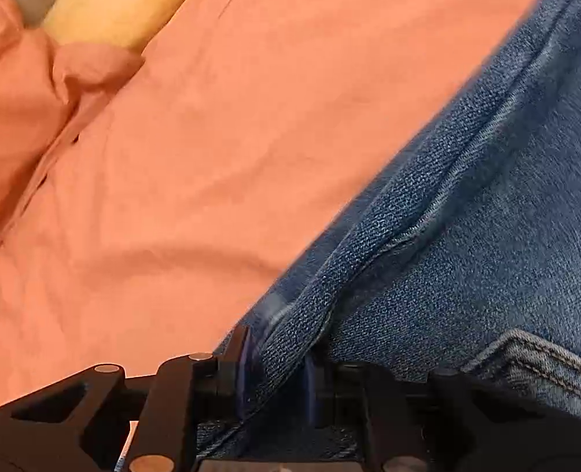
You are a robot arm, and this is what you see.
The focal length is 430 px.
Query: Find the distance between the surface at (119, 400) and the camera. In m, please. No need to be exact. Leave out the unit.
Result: 0.08
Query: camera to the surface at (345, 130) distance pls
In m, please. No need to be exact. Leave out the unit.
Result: 0.26
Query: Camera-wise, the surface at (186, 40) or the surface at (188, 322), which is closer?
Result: surface at (188, 322)
